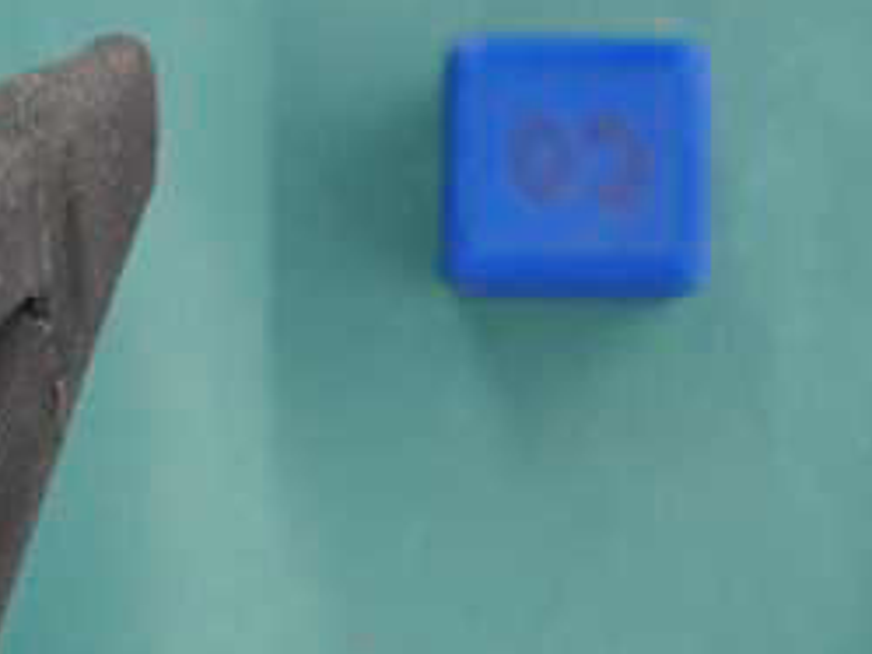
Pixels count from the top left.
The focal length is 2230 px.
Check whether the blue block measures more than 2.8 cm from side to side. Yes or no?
yes

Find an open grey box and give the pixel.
No open grey box in view, so I can't say.

